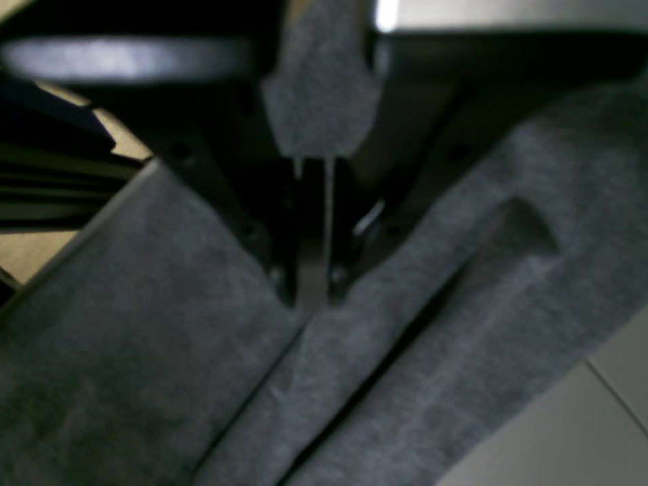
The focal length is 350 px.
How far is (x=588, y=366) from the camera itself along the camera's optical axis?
0.15 metres

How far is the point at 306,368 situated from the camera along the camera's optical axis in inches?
5.76

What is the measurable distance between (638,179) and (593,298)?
1.65 inches

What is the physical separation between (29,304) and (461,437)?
0.20m

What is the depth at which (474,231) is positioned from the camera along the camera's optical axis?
13.8 cm

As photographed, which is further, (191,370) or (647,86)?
(191,370)

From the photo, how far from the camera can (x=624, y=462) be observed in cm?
14.9

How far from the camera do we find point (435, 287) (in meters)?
0.14

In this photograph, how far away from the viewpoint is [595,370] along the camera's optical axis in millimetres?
147

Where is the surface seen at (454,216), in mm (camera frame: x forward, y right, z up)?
(137, 51, 10)

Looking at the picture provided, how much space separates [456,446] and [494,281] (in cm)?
7.2

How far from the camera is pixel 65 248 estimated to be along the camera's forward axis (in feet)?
0.56

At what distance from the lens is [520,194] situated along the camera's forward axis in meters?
0.13

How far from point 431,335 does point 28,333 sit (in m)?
0.19

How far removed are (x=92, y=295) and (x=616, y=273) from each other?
0.21 m

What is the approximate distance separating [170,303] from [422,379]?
0.12 m

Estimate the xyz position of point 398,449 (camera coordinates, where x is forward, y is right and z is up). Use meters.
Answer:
(0.149, 0.030, -0.085)

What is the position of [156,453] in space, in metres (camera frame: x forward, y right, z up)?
(0.174, -0.081, -0.102)

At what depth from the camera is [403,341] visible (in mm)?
145

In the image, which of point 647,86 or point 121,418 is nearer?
point 647,86
